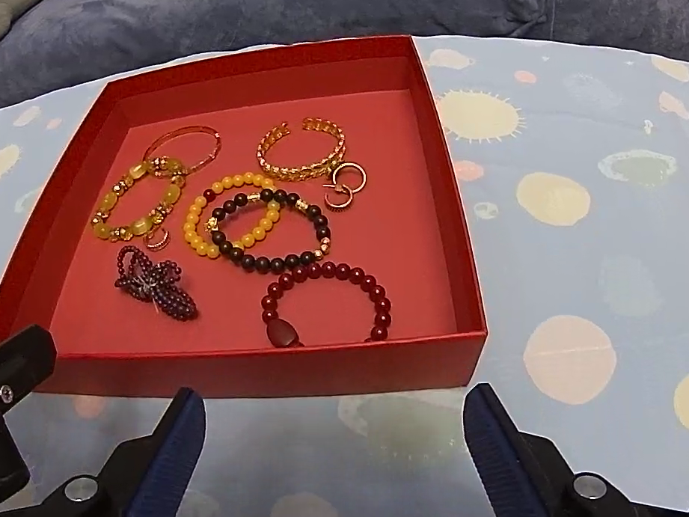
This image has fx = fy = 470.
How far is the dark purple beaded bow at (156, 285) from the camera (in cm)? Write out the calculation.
Real span ≈ 2.5 cm
Edges: (148, 302), (171, 260)
Span in the image = √((171 − 148)² + (302 − 260)²) = 48 px
Depth = focal length × real span ÷ span in the image = 470 × 2.5 ÷ 48 = 24.5 cm
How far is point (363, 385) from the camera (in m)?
0.195
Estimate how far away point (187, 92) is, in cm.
33.2
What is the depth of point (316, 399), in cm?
20.6
